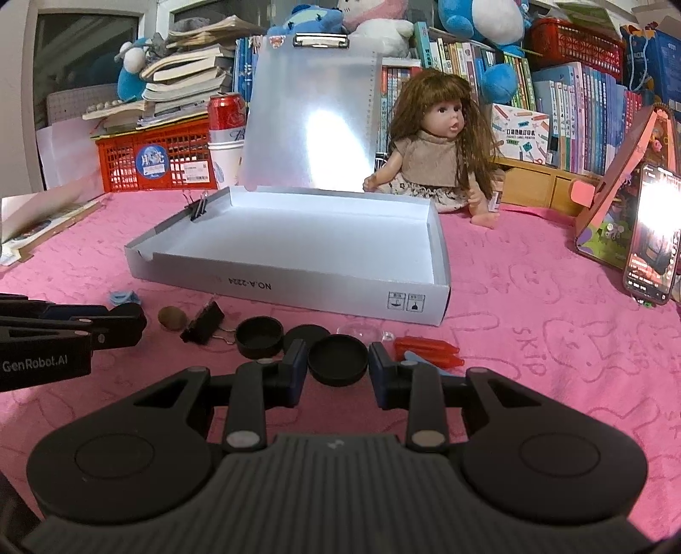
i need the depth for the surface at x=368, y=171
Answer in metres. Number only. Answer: 0.490
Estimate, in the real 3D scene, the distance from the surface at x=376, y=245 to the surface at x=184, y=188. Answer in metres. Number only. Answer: 0.466
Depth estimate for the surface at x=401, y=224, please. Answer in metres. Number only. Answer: 0.401
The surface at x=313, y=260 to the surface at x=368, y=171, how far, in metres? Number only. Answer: 0.239
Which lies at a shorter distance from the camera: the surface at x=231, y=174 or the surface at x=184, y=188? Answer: surface at x=231, y=174
